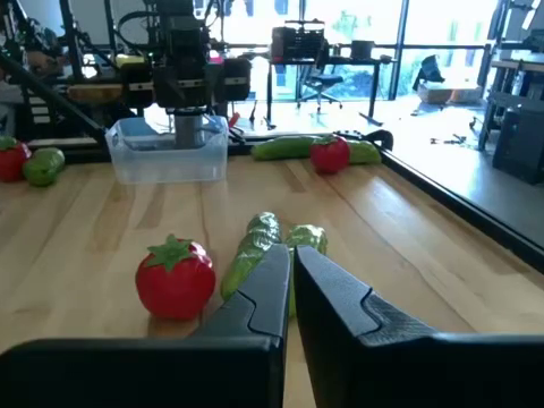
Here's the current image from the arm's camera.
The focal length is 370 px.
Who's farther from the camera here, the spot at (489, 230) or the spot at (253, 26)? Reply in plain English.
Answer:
For the spot at (489, 230) versus the spot at (253, 26), the deeper object is the spot at (253, 26).
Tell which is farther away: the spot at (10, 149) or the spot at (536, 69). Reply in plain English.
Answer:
Of the spot at (10, 149) and the spot at (536, 69), the one farther from the camera is the spot at (536, 69).
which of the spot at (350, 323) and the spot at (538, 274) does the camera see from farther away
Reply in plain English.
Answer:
Looking at the spot at (350, 323) and the spot at (538, 274), the one further back is the spot at (538, 274).
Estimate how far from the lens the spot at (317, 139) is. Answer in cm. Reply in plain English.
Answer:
Seen from the camera, the spot at (317, 139) lies at a depth of 67.6 cm.
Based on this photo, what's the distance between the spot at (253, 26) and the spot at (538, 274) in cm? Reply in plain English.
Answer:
Going straight from the spot at (253, 26) to the spot at (538, 274) covers 371.3 cm.
